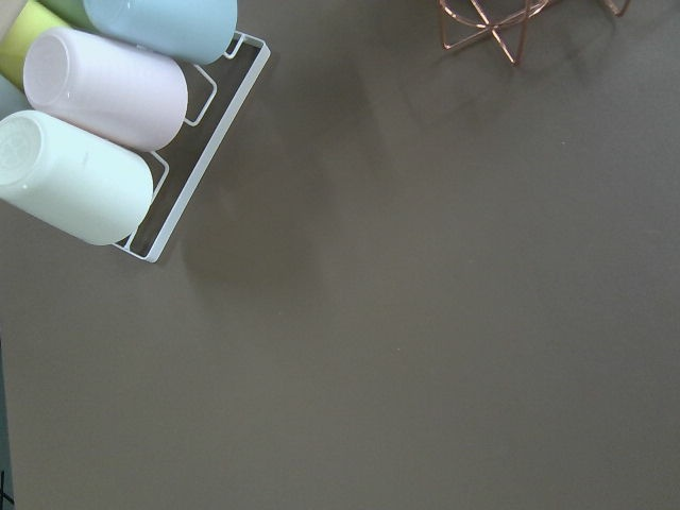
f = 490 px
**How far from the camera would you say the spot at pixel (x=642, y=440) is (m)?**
About 0.325 m

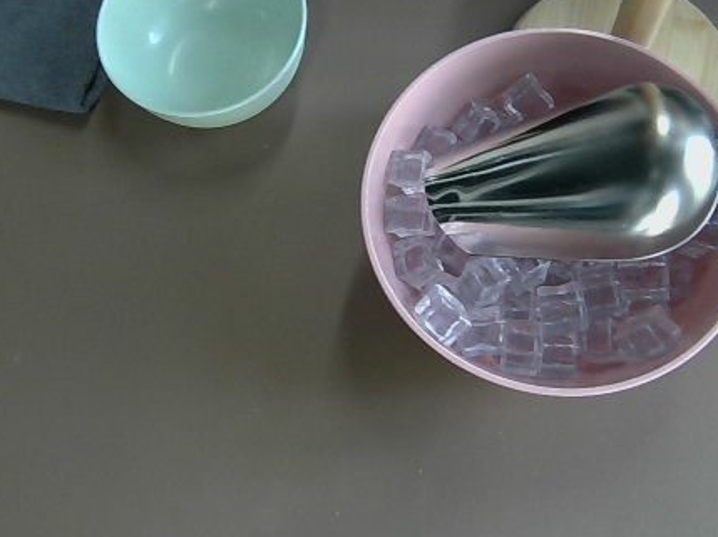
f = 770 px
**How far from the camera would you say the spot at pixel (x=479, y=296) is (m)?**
About 0.416 m

